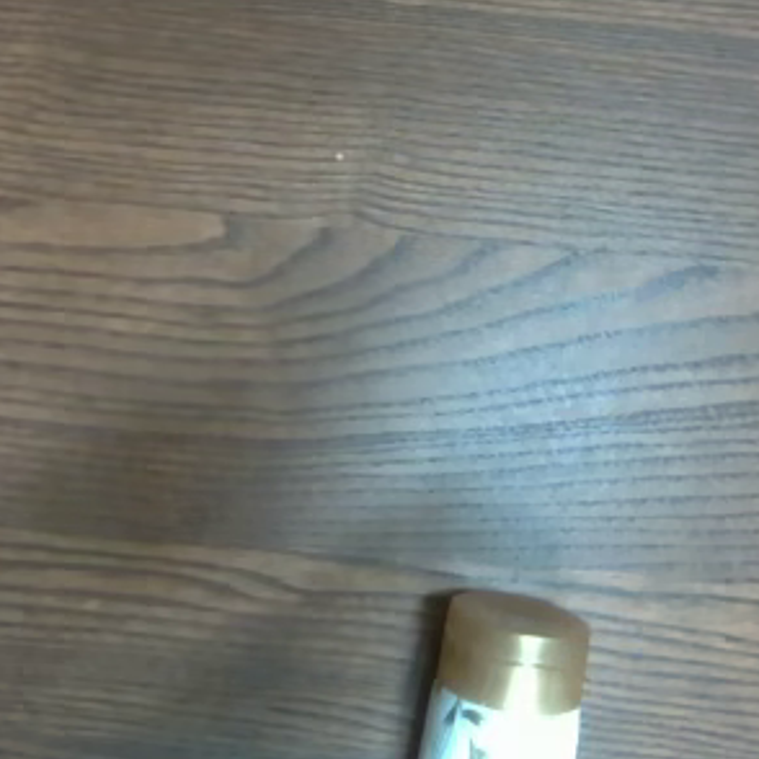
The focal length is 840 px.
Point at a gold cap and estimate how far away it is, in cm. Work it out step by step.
Position in the image: (512, 641)
Endpoints: (442, 641), (585, 665)
Size in pixels = √((585 − 442)² + (665 − 641)²) = 145 px
True size ≈ 4.6 cm
Depth = focal length × true size ÷ size in pixels = 840 × 4.6 ÷ 145 = 26.6 cm
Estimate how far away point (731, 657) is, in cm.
30.8
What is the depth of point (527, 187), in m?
0.32
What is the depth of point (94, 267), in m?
0.31
